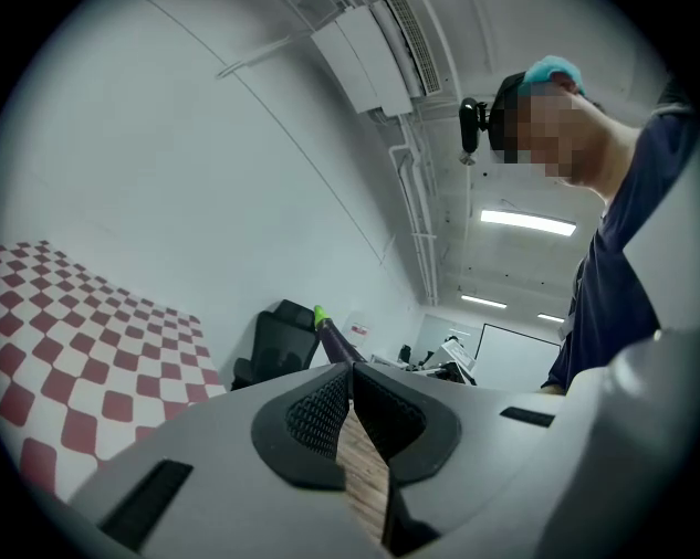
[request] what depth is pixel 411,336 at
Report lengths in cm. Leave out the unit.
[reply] 353.0
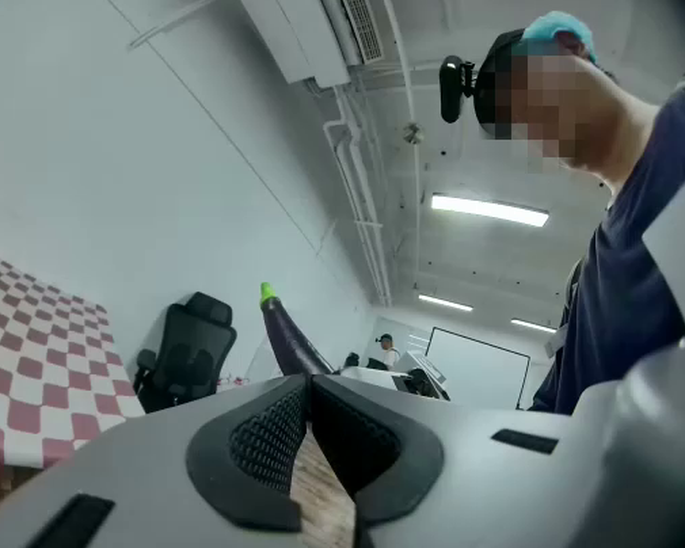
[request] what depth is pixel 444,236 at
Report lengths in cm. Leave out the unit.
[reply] 277.7
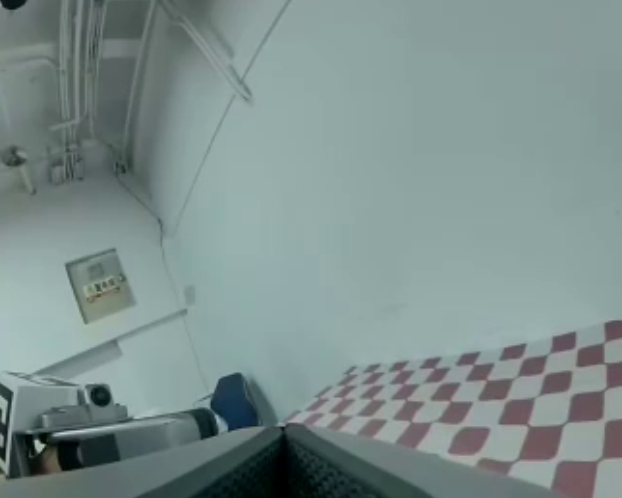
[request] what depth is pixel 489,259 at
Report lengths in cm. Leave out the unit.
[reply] 65.2
